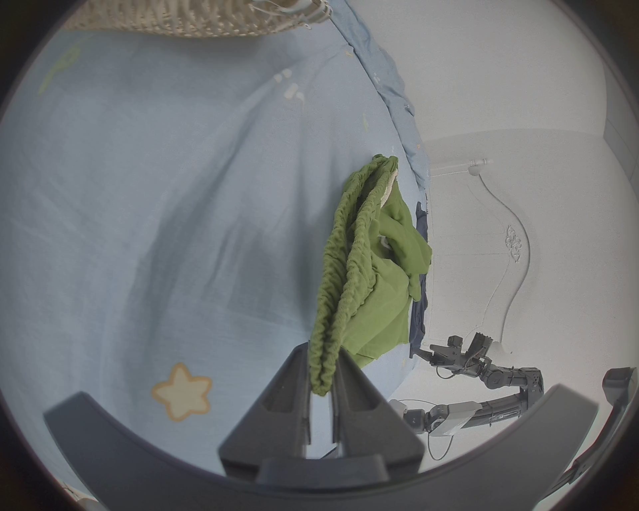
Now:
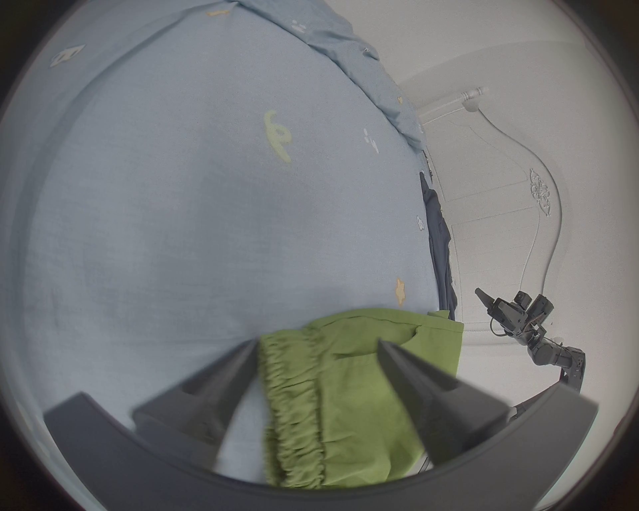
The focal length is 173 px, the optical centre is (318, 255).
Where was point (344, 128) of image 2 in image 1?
[384, 139]
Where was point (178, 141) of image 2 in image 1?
[348, 102]
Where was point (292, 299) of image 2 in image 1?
[364, 162]
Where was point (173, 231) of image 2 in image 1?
[347, 119]
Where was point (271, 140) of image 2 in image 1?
[364, 122]
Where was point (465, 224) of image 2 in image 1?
[445, 256]
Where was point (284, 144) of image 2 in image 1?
[367, 126]
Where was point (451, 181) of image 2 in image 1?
[441, 222]
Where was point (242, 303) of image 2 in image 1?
[355, 147]
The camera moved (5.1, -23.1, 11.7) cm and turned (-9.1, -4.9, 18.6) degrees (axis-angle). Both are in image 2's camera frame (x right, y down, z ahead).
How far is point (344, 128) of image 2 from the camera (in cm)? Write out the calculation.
In image 1: (384, 139)
Lens distortion: too large to triangulate
Depth ~ 19.2 cm
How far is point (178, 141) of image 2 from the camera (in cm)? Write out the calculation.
In image 1: (348, 102)
Lens distortion: too large to triangulate
Depth ~ 6.5 cm
